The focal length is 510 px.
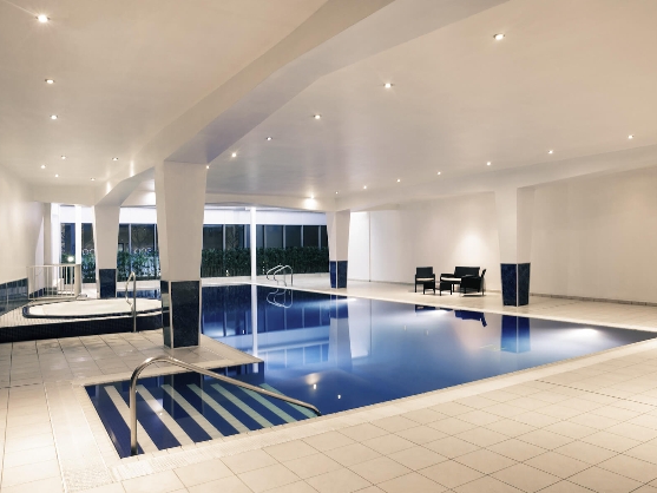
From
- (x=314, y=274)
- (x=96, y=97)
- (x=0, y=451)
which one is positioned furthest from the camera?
(x=314, y=274)

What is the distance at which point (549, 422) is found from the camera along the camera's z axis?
14.0 feet

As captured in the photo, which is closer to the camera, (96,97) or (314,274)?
(96,97)

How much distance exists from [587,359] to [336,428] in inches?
167

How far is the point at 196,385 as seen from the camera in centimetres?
612

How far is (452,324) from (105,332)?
259 inches

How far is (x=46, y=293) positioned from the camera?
14002 mm

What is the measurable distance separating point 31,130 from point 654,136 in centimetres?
1005

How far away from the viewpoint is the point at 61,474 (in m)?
3.49

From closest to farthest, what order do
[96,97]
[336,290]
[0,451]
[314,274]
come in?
[0,451], [96,97], [336,290], [314,274]

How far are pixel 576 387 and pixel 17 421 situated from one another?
5.49m

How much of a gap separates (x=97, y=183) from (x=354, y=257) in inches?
464

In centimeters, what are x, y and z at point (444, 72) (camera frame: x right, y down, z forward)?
(121, -182, 528)

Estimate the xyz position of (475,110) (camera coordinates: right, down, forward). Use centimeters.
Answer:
(199, -184, 680)

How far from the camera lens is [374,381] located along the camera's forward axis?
246 inches

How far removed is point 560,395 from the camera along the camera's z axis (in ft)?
16.6

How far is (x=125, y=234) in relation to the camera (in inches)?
909

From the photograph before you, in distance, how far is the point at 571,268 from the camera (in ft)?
43.5

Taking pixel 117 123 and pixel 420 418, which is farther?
pixel 117 123

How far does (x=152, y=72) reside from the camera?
5037mm

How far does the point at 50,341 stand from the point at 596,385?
8227 millimetres

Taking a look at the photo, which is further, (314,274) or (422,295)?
(314,274)

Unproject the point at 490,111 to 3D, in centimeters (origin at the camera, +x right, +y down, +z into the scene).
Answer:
(220, -184, 686)
